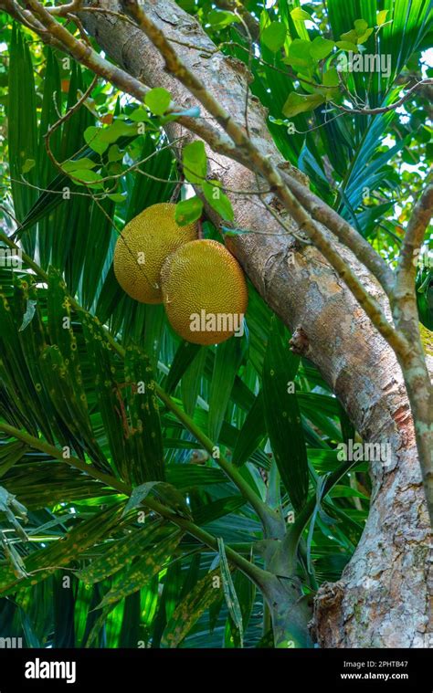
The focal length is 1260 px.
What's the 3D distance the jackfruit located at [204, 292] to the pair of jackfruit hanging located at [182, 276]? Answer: Approximately 10 cm
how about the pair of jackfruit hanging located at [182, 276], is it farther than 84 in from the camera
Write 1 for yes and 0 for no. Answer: 1
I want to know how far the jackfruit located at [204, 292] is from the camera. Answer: Approximately 395 cm
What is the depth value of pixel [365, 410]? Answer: Approximately 340 cm
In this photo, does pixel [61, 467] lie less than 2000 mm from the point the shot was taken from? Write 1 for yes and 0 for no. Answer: 0
